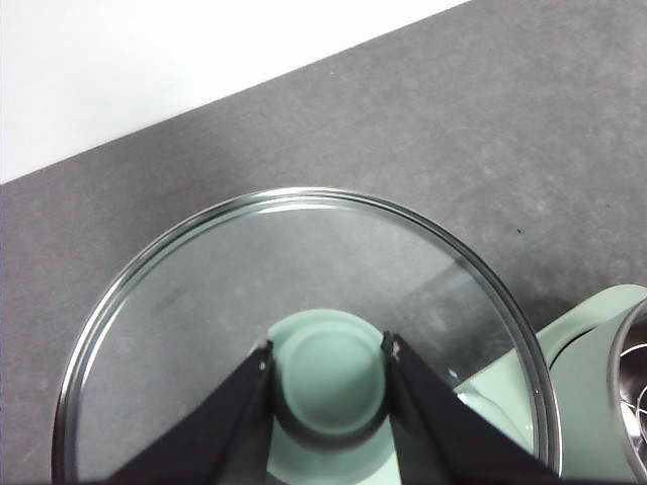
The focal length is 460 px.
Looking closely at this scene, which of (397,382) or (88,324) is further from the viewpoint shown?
(88,324)

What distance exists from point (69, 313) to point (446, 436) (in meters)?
0.393

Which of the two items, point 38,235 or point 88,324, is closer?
point 88,324

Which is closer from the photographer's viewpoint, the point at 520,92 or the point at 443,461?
the point at 443,461

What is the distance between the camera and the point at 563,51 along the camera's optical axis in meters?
0.565

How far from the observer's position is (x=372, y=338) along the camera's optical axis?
0.115 meters

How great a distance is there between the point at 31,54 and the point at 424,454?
404 mm

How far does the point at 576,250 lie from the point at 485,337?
0.141m

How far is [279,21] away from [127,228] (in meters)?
0.250

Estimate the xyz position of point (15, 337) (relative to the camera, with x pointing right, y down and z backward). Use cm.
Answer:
(-25.1, 7.8, -38.0)

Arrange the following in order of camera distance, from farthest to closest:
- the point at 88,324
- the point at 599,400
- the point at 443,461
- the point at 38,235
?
the point at 38,235 > the point at 599,400 > the point at 88,324 > the point at 443,461

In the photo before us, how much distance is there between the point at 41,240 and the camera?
0.419 meters

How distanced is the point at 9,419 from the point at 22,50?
0.279 metres

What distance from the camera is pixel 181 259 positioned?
0.562 ft

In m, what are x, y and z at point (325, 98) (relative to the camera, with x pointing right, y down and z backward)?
(0.002, -0.160, -0.511)

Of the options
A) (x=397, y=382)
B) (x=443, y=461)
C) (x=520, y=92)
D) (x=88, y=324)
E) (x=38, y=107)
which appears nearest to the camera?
(x=443, y=461)

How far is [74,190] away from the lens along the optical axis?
443 mm

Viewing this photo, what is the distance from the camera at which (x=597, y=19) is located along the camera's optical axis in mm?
595

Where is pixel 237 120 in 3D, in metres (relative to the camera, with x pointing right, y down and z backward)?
(-0.091, -0.129, -0.491)

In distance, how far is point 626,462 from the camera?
0.766 feet

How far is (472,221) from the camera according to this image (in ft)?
1.480

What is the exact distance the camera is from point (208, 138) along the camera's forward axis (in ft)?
1.572

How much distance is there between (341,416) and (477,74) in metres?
0.527
